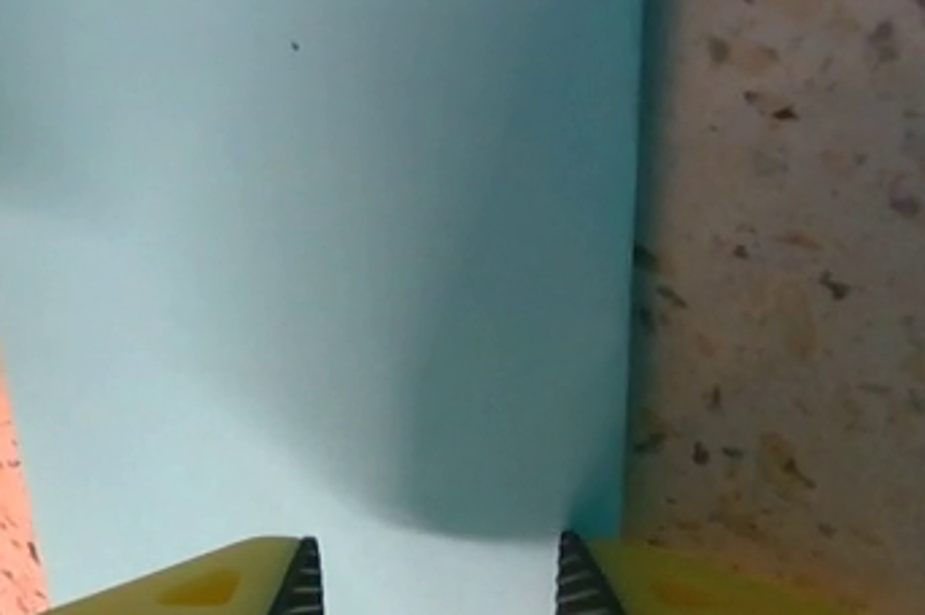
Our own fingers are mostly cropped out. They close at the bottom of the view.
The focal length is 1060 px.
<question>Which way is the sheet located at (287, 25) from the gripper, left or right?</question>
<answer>Left!</answer>
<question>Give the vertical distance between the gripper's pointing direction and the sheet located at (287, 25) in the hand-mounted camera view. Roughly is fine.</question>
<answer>Estimate: 0.04 meters up.</answer>
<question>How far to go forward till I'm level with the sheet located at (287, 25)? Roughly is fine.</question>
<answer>Close to 0.03 meters.</answer>
